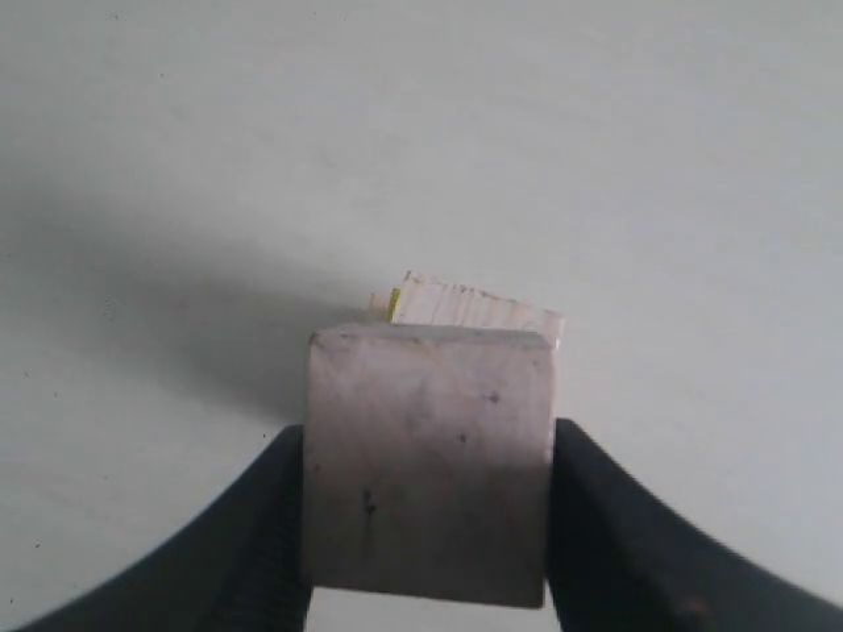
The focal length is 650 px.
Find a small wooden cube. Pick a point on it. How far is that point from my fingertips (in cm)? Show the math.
Where the fingertips would meet: pixel (427, 472), depth ≈ 12.0 cm
Small wooden cube: pixel (428, 431), depth ≈ 9.9 cm
Forward = object depth - fingertip depth = 9.9 - 12.0 = -2.1 cm
Right of the fingertips ≈ 0.0 cm
Down from the fingertips ≈ -1.2 cm
Total distance = √(forward² + right² + down²) = √((-2.1)² + 0.0² + (-1.2)²) = 2.4 cm
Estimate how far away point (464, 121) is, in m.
0.406
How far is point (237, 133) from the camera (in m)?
0.403
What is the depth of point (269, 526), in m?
0.087
